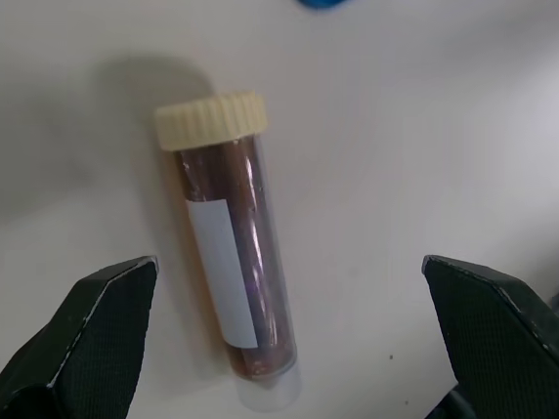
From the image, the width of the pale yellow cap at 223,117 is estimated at 1.4 cm.
